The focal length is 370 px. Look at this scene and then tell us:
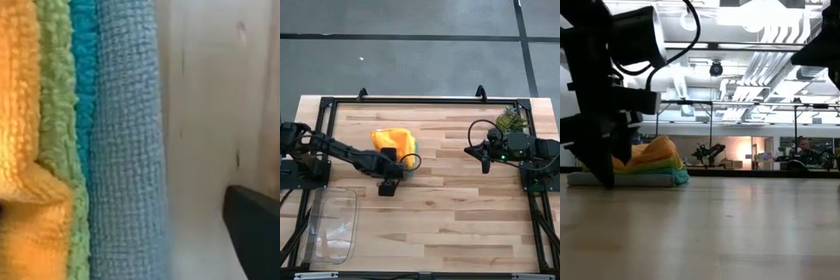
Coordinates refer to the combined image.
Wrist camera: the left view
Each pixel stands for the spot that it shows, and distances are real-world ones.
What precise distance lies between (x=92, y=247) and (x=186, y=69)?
5.6cm

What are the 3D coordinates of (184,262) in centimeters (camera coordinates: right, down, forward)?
(1.2, 3.5, 10.8)

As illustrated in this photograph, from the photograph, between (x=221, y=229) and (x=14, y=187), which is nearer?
(x=14, y=187)

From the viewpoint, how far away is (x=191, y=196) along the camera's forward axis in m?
0.105

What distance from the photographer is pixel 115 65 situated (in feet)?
0.317

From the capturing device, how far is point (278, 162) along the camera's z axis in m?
0.100

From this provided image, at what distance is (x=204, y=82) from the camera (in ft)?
0.323

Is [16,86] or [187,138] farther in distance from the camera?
[187,138]

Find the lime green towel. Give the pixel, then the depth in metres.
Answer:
[52, 66], 0.087 metres

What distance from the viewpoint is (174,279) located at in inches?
4.32

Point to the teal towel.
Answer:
(84,44)

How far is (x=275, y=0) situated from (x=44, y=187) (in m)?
0.072

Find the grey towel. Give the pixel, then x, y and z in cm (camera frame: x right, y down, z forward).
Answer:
[126, 125], at (-0.4, -0.4, 9.9)

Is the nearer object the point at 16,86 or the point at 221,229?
the point at 16,86

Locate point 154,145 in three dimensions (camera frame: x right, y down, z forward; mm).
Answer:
(4, 2, 100)

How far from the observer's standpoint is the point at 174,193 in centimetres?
10.5

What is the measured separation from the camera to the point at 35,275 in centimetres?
9.2

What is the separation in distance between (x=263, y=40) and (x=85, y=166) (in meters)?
0.055

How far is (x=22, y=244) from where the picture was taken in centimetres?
9.1

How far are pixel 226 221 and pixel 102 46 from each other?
59 millimetres
